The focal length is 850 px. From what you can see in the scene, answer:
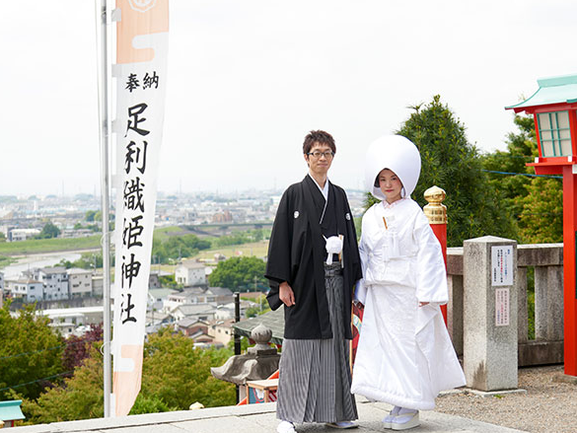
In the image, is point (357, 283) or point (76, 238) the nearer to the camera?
point (357, 283)

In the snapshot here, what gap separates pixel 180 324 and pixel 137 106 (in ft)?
133

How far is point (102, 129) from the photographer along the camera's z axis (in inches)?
361

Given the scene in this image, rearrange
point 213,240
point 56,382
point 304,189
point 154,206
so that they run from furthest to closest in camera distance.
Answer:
point 213,240
point 56,382
point 154,206
point 304,189

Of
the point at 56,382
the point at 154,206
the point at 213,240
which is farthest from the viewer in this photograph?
the point at 213,240

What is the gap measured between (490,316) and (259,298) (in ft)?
137

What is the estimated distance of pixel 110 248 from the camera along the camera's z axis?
9345 millimetres

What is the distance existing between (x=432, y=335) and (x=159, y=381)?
24.8 meters

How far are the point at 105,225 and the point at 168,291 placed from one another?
50098 millimetres

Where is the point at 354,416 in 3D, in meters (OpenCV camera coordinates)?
(0.42, 1.27, 5.34)

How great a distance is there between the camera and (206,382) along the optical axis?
97.8 ft

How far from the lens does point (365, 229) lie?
553cm

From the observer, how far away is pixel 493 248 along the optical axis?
6410mm

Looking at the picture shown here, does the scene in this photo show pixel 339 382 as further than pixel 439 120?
No

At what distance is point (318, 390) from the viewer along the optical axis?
526 cm

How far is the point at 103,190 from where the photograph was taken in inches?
363

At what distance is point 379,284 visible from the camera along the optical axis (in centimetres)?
538

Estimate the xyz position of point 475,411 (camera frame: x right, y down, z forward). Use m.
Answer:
(1.33, 1.39, 5.96)

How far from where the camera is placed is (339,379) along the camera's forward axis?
17.4 ft

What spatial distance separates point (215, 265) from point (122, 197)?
47498 mm

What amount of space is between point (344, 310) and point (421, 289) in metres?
0.53

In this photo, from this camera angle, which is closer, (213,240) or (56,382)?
(56,382)

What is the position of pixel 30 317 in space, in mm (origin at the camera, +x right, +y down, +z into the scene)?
(-11471, 4470, 37996)
